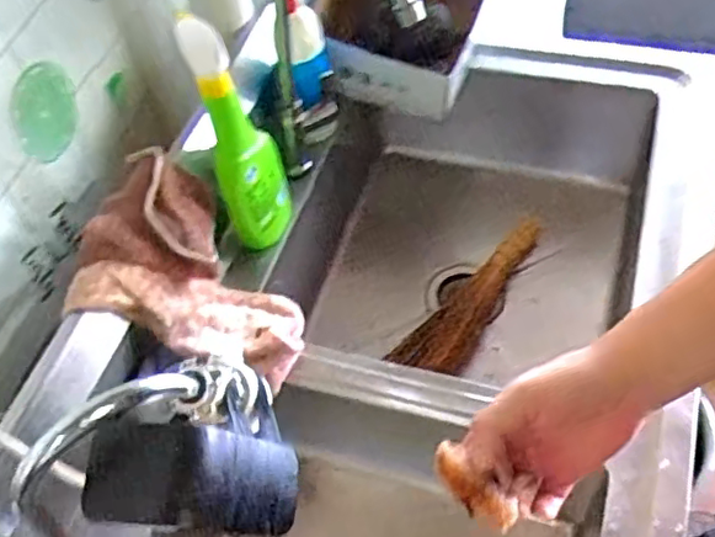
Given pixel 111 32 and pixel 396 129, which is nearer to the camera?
pixel 111 32

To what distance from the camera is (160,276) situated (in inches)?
29.99

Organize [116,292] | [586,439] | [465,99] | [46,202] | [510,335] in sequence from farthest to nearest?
[465,99], [510,335], [46,202], [116,292], [586,439]

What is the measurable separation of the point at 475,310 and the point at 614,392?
0.57 m

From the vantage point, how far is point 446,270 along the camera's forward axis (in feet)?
3.69

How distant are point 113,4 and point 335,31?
28.1 centimetres

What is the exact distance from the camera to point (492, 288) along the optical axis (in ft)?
3.60

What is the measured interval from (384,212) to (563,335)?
0.37 m

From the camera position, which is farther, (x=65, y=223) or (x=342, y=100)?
(x=342, y=100)

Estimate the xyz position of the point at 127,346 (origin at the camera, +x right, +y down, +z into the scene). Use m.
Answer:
(-0.232, 0.079, 0.735)

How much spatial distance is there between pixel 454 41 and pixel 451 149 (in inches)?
7.60

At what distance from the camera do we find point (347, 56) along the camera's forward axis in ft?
3.19

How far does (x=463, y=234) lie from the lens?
1.25m

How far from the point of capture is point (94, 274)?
27.58 inches

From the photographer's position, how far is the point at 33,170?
784 millimetres

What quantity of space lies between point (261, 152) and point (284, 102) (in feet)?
0.37

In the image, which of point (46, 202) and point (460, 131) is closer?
point (46, 202)

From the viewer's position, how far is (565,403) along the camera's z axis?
0.49 metres

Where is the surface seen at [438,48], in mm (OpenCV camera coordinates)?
(115, -311, 1071)

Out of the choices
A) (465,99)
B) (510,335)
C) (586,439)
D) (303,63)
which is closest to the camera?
(586,439)

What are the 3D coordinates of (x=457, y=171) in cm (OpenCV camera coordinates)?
(16.4, -15.8, 123.1)

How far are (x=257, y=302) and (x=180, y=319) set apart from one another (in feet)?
0.40

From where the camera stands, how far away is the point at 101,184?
0.87 metres
